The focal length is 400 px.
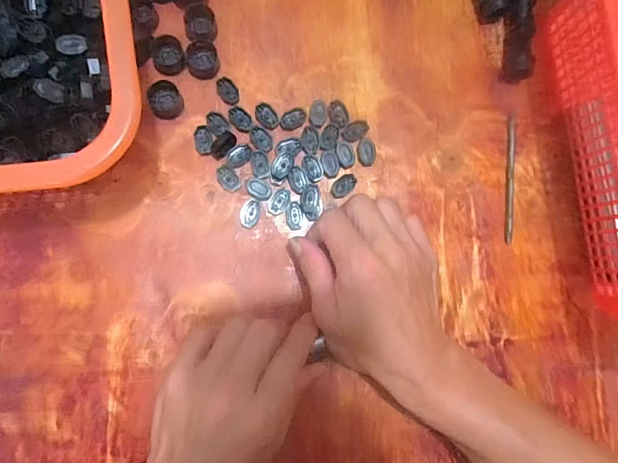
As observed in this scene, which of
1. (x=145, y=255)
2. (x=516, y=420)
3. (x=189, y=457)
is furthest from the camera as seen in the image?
(x=145, y=255)

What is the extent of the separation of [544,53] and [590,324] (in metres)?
0.24

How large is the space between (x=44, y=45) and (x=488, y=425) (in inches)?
15.53

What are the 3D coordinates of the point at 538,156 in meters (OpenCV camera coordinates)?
(0.201, -0.067, 0.363)

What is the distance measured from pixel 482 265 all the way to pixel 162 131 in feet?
0.94

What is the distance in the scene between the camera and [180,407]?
9.80 inches

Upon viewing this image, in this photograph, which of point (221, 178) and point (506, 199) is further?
point (506, 199)

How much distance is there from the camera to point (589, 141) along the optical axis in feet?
1.11

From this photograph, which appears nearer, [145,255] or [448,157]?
[145,255]

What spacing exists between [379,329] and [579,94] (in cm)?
26.2

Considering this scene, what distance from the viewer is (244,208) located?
1.039ft

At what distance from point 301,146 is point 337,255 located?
107 mm

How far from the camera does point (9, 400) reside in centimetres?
28.0

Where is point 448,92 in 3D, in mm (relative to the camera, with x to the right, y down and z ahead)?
(121, -121, 357)

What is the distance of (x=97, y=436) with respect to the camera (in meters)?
0.29

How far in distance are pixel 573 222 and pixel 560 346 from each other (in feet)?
0.35

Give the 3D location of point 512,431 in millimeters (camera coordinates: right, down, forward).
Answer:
(129, 127, 261)

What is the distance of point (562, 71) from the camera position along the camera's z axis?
0.35m

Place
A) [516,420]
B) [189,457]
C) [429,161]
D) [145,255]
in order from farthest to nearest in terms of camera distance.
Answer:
[429,161] > [145,255] > [516,420] > [189,457]

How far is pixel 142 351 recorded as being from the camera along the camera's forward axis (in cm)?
29.7

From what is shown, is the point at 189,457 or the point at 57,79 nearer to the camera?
the point at 189,457

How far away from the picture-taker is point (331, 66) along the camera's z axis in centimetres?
34.5

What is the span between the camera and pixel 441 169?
0.35m
